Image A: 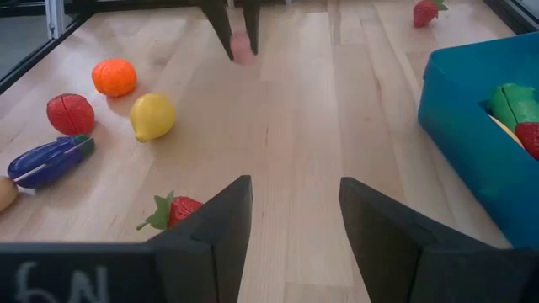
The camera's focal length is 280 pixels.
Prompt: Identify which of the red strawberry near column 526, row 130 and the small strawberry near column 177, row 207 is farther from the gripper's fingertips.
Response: the red strawberry

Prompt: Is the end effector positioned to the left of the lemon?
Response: no

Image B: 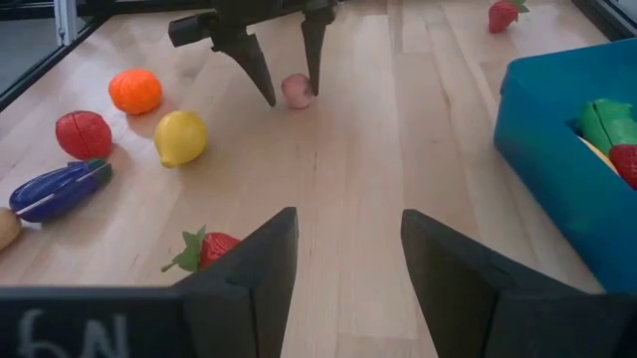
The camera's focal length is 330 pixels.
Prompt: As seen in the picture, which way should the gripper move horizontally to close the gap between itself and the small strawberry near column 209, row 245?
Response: left

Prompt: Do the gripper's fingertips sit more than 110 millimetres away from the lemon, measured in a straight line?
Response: yes

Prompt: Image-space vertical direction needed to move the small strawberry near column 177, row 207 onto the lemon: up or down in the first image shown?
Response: up

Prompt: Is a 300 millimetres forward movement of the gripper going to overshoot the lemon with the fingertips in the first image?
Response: yes

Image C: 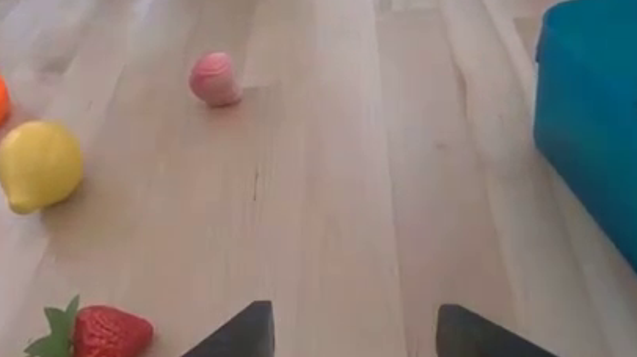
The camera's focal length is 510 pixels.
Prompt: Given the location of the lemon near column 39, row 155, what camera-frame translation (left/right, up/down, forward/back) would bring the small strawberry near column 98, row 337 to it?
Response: left 57 millimetres, then up 87 millimetres, then forward 63 millimetres

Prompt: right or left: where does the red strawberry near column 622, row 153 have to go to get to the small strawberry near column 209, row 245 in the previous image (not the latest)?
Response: left

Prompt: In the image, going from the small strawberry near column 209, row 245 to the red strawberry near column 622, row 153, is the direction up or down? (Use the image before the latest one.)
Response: up

